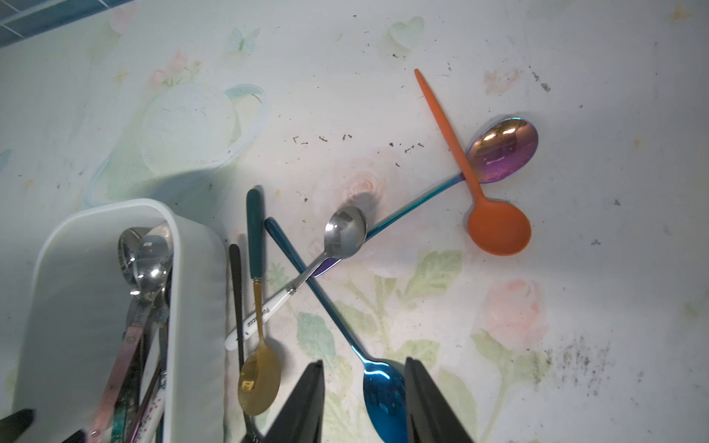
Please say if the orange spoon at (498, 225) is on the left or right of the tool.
right

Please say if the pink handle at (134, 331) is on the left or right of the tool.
left

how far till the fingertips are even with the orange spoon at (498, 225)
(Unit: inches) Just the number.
4.6

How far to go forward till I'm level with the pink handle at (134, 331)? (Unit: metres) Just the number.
0.108

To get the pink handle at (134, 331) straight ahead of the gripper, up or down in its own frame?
down

